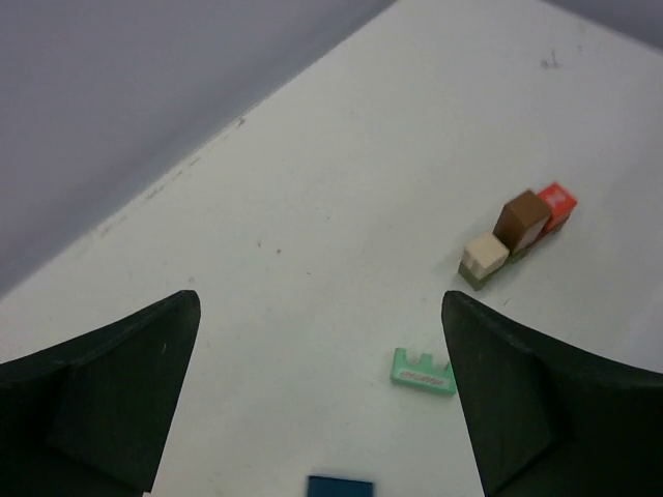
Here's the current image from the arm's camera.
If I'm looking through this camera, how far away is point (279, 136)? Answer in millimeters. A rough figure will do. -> ~549 mm
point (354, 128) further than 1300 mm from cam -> no
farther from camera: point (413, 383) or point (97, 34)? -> point (97, 34)
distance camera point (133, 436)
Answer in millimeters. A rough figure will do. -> ~100 mm
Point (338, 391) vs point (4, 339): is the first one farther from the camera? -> no
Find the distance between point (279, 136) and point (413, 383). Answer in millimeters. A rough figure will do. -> ~364 mm
